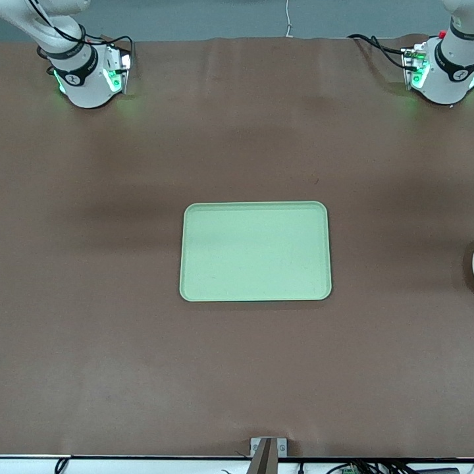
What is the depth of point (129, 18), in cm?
254.0
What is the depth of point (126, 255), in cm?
114.1
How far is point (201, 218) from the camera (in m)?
1.171
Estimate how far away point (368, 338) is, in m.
1.052
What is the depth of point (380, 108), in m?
1.289
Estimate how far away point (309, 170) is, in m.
1.218
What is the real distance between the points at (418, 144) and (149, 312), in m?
0.872
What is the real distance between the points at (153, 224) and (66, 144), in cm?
37.4
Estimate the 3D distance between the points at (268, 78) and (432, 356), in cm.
90.8
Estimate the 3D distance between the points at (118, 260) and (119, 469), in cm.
49.0
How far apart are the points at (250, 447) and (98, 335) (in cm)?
45.2
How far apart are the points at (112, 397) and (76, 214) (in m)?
0.495
